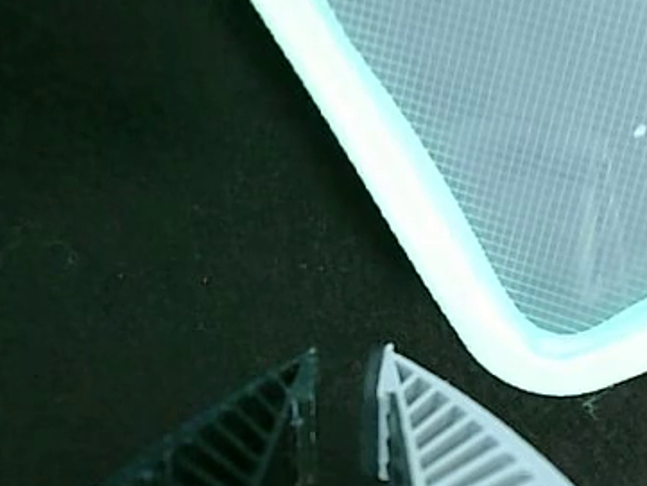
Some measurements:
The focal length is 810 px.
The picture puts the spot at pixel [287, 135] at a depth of 19.3 centimetres.
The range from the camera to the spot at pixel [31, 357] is 21.5 centimetres.
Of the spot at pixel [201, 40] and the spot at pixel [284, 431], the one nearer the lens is the spot at pixel [284, 431].
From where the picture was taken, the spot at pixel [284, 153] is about 19.4 centimetres away.
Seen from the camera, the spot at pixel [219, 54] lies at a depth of 19.0 centimetres.
